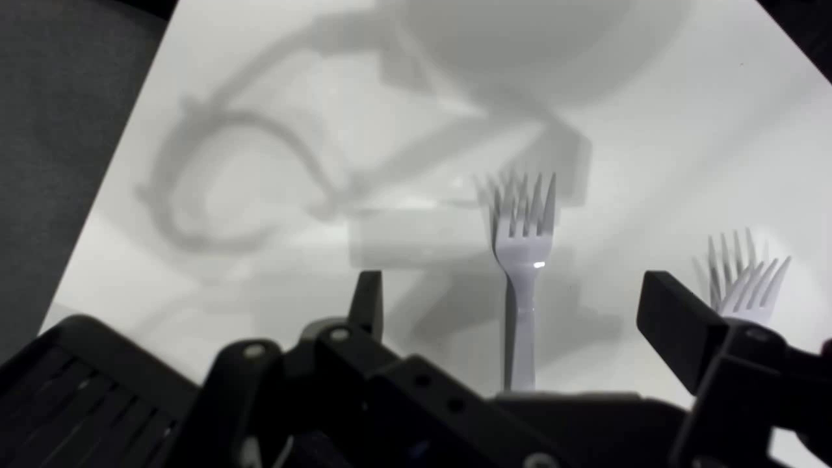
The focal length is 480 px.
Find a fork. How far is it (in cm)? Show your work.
Pixel: (758, 283)
Edge pixels: (708, 263), (779, 288)
Span in the image = sqrt((779 - 708)^2 + (288 - 263)^2) = 75 px
Physical span: about 3.7 cm
Distance from the camera = focal length * physical span / span in the image = 480 * 3.7 / 75 = 23.7 cm
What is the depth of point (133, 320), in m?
0.228
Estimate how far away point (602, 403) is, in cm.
9.5
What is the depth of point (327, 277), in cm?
22.4
